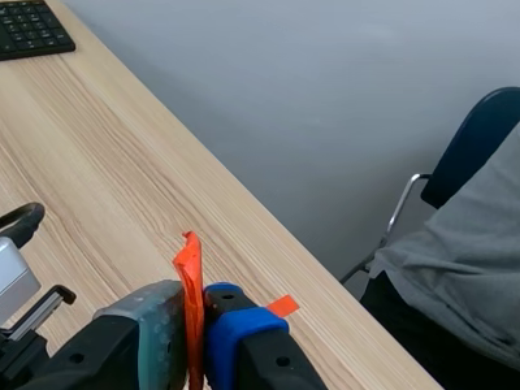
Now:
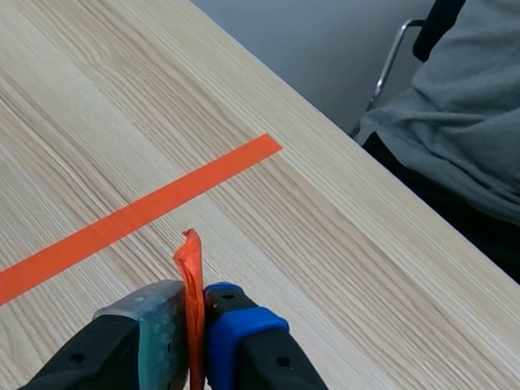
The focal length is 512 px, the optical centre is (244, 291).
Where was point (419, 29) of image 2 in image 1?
[426, 181]
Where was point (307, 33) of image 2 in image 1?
[331, 172]
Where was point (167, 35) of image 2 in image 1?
[215, 208]
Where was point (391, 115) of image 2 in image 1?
[402, 258]
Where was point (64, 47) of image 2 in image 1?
[138, 219]
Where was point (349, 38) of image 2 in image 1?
[367, 178]
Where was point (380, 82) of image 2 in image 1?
[392, 220]
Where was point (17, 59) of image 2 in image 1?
[103, 229]
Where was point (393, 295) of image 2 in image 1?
out of view
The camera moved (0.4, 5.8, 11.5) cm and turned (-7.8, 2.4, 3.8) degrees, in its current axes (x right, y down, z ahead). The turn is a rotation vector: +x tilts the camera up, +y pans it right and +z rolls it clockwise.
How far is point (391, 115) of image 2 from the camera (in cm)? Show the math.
Same point in image 1: (402, 258)
Lens distortion: small
Corrected for the turn = (402, 258) rotated by (7.8, -2.4, -3.8) degrees = (377, 178)
Shift in y = 178 - 115 = 63 px
Pixels from centre = 178 - 291 = -113 px
Depth = (focal length * move down - pixels from centre * move ahead) / shift = (512 * 5.8 - (-113) * 11.5) / 63 = (2969.6 - (-1299.5)) / 63 = 4269.1 / 63 = 67.8 cm
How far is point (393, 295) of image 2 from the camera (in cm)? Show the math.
Same point in image 1: out of view, so can't triangulate
Estimated depth ~ 36.3 cm
